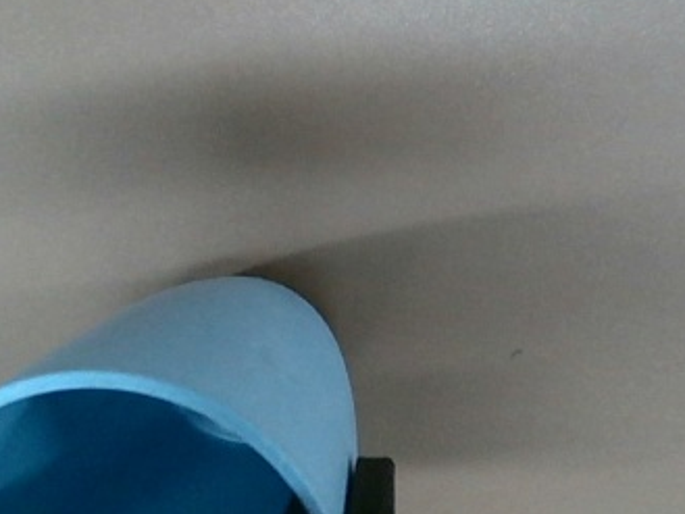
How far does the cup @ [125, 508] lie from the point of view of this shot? roughly 7.9 inches
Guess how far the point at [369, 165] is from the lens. roughly 8.7 inches
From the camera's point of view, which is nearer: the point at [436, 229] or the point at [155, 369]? the point at [155, 369]
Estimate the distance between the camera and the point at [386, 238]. roughly 8.9 inches
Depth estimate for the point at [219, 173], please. roughly 8.9 inches
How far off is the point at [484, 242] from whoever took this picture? roughly 8.8 inches
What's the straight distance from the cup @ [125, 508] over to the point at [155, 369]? roughly 3.2 inches
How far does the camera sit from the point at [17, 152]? roughly 9.0 inches
